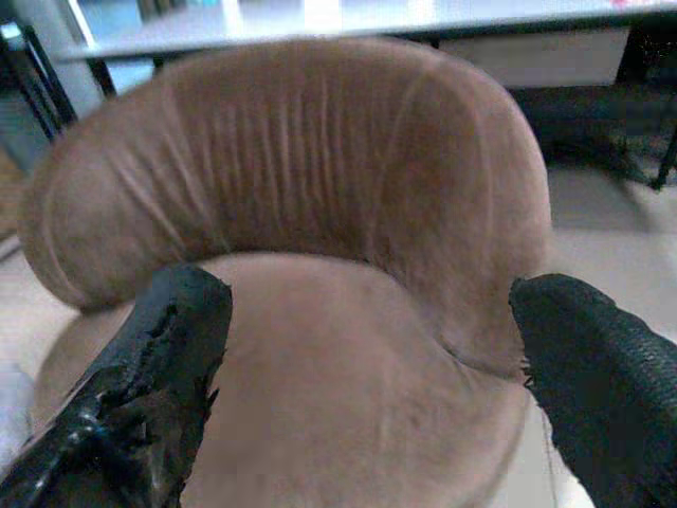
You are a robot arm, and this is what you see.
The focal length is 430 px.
Euclidean the spot at (477, 89)–the spot at (538, 280) (cm): 56.3
the spot at (508, 191) z distance from camera (cm): 50.1
camera range to the spot at (362, 475) (cm): 47.9
the spot at (165, 369) vs the spot at (538, 280) farther: spot at (538, 280)
Euclidean the spot at (508, 191)–the spot at (476, 82) (cm): 19.6
the spot at (336, 87) / the spot at (362, 475) distance (cm): 56.0
the spot at (476, 82) z-depth (cm): 60.3
